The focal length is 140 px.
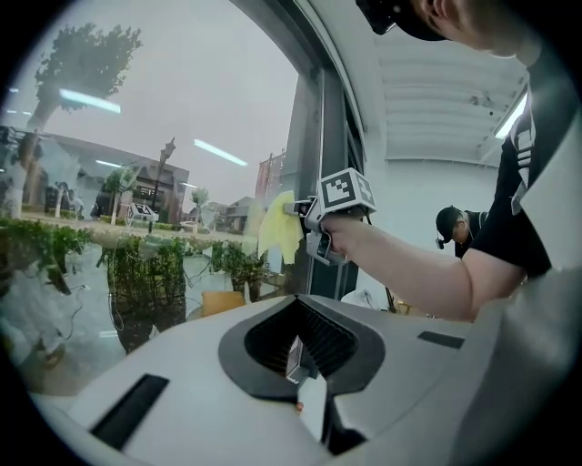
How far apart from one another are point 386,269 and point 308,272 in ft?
1.52

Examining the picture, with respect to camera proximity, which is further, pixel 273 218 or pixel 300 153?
pixel 300 153

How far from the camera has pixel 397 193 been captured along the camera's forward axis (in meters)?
1.98

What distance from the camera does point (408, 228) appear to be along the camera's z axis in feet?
6.06

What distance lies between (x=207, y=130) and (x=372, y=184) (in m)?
1.56

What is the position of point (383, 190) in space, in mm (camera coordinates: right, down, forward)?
(994, -433, 1316)

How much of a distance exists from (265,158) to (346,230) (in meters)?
0.42

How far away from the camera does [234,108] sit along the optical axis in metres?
0.36

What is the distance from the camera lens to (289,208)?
30.7 centimetres

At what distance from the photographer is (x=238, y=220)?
0.41 meters

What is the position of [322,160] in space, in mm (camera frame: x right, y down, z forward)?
(151, -354, 647)

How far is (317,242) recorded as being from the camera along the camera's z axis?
0.828ft

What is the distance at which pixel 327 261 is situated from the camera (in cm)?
25.3

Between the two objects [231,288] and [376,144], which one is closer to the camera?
[231,288]

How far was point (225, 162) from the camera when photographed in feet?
1.20

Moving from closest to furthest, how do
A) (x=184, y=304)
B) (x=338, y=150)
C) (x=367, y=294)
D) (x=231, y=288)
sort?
(x=184, y=304), (x=231, y=288), (x=338, y=150), (x=367, y=294)

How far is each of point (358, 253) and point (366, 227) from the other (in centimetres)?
4.5
